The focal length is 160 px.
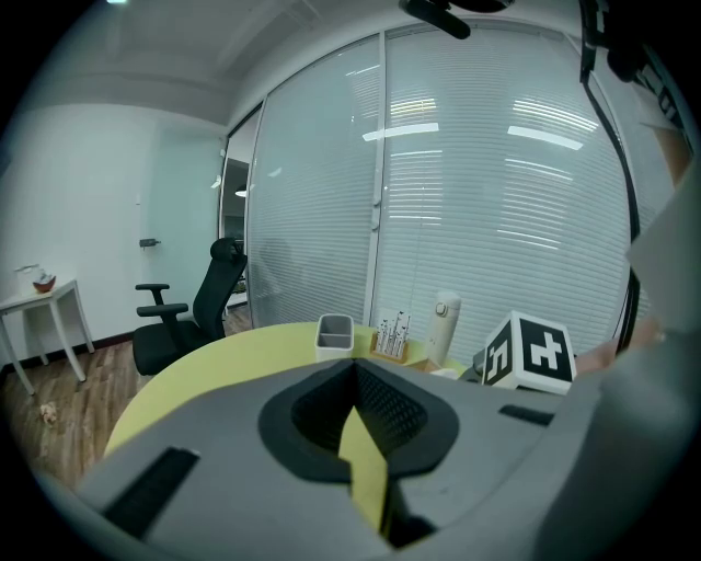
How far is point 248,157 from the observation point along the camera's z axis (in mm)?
1684

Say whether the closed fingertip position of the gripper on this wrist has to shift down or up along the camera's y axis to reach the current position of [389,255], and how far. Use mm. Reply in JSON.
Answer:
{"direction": "up", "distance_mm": 141}

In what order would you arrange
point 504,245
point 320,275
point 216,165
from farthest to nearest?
point 216,165 > point 320,275 > point 504,245

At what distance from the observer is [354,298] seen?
746 mm

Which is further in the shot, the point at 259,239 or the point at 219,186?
the point at 219,186

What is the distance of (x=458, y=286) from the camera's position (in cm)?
52.5

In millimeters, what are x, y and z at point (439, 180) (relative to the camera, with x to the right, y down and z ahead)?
(308, -346, 495)

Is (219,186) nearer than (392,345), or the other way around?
(392,345)

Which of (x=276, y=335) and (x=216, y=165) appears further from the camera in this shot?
(x=216, y=165)

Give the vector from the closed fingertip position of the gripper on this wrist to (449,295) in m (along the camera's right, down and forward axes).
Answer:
(0.208, -0.015, 0.227)

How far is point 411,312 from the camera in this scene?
24.71 inches

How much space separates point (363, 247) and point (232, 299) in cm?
234.0

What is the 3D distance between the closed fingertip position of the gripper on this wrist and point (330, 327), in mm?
387

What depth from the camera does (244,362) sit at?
0.356 metres

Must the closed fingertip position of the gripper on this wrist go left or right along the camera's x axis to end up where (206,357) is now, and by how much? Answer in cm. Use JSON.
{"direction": "left", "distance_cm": 39.8}

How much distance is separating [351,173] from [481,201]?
52.5 centimetres

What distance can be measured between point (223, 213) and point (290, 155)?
1.512m

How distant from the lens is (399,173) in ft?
1.833

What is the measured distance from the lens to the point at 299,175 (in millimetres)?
800

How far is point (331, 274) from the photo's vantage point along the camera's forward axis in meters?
0.791

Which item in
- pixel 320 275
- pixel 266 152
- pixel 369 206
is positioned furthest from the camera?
pixel 266 152

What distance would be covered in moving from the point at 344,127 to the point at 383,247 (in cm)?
61.5

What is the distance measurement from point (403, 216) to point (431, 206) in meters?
0.105

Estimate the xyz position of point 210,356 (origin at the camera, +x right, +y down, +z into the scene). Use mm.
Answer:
(-382, 213, 340)

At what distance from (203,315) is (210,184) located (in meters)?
1.506

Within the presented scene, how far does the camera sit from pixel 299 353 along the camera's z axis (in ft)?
1.407

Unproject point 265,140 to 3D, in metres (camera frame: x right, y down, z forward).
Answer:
(-0.634, -1.003, 0.918)
